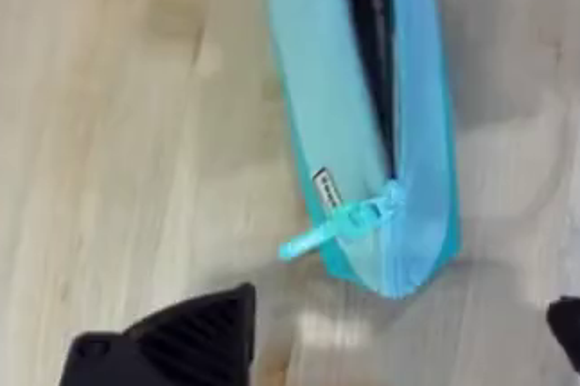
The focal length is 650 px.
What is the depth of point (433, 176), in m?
0.33
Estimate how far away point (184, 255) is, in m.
0.40
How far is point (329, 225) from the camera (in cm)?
30.8
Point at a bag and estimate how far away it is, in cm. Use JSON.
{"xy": [356, 31], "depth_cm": 30.3}
